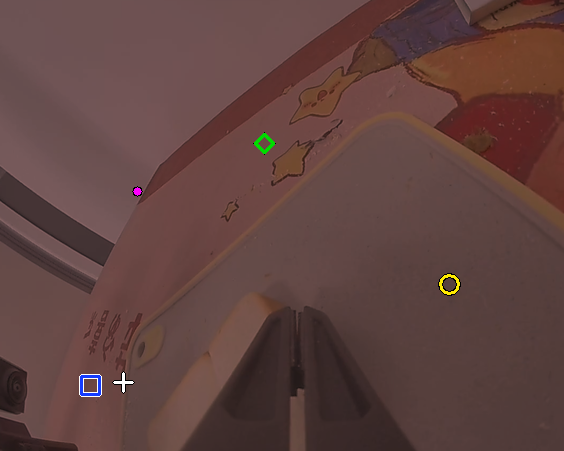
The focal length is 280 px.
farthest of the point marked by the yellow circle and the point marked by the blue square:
the point marked by the blue square
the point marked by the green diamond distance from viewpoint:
9 in
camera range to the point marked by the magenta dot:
29 in
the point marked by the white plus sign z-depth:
8 in
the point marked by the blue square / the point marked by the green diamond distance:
12 in
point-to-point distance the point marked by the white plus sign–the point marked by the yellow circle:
10 in
